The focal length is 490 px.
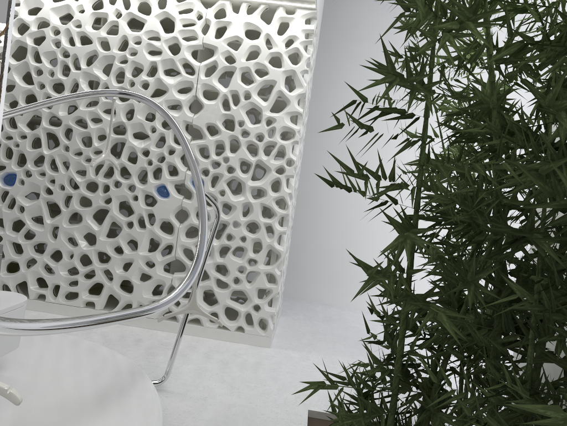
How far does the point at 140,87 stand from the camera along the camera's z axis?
4576 mm

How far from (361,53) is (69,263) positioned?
451 centimetres

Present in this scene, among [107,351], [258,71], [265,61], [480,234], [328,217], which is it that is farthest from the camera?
[328,217]

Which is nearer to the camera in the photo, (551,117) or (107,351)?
(551,117)

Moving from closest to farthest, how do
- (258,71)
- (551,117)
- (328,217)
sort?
(551,117) < (258,71) < (328,217)

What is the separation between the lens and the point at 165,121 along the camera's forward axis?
5711 millimetres

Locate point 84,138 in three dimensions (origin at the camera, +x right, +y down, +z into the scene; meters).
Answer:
(-2.81, -1.05, 6.94)

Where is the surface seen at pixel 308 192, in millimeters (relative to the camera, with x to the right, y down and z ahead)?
(339, -285, 6747)

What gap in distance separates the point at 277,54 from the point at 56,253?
3.37m

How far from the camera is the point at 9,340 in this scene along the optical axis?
2.77 meters

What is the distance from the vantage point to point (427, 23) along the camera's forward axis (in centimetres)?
241

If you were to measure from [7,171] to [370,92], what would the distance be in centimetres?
446

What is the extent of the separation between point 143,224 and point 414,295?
439 centimetres

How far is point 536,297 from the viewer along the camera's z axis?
1.46 metres

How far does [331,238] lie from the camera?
6744 millimetres

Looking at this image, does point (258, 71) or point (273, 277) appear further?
point (258, 71)

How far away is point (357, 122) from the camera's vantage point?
1.59 m

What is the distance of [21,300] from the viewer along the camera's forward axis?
9.40 feet

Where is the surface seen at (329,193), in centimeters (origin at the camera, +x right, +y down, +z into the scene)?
(63, -26, 673)

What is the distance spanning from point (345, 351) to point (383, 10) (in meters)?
4.52

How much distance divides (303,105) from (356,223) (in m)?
2.54

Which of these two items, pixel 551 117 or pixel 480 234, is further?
pixel 480 234

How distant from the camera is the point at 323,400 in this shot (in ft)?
11.6
